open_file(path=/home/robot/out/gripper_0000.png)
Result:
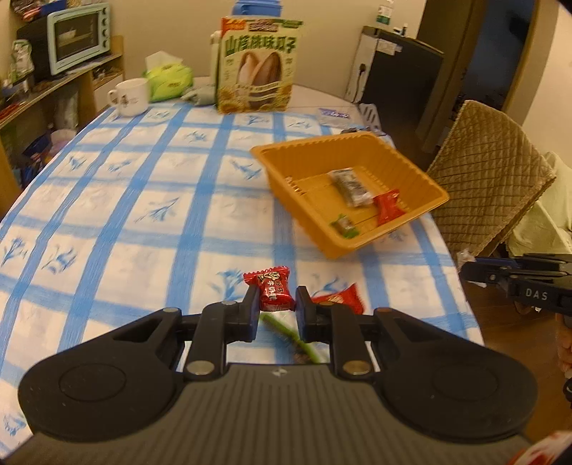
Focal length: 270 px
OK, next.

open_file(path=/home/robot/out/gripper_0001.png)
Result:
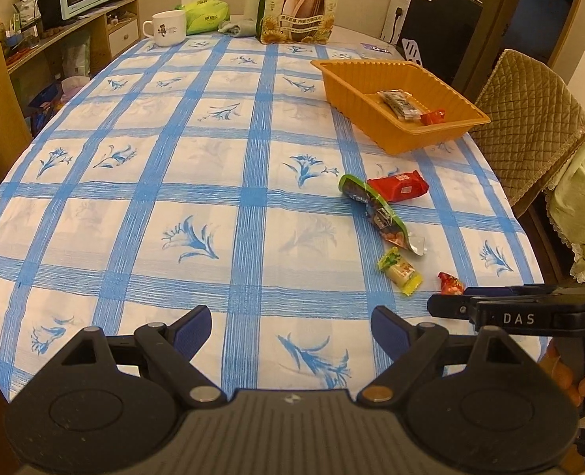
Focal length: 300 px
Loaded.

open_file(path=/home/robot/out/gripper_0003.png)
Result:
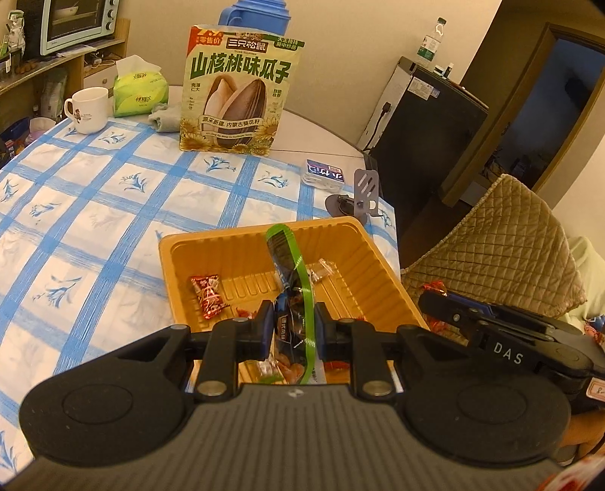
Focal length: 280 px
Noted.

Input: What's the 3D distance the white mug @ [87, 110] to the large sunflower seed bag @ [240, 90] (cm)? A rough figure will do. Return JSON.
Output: {"result_cm": 32}
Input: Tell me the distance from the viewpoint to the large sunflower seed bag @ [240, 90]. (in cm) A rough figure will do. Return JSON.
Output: {"result_cm": 45}
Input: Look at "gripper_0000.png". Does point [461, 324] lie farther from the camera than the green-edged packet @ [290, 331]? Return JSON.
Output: {"result": true}
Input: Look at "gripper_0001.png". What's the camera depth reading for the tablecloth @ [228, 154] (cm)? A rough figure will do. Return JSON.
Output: {"result_cm": 34}
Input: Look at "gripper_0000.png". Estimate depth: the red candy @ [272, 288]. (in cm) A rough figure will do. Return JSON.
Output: {"result_cm": 14}
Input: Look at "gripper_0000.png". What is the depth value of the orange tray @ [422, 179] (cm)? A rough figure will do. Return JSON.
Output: {"result_cm": 43}
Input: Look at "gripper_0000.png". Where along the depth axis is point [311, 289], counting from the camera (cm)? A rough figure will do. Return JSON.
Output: {"result_cm": 31}
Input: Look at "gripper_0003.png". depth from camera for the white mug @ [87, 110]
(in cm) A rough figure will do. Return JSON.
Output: {"result_cm": 41}
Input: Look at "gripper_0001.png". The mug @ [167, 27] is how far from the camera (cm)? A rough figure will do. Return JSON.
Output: {"result_cm": 52}
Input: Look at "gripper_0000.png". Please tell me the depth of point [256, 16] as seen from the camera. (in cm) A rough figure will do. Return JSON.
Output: {"result_cm": 45}
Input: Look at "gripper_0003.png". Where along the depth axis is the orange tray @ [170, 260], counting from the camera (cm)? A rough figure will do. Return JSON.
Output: {"result_cm": 27}
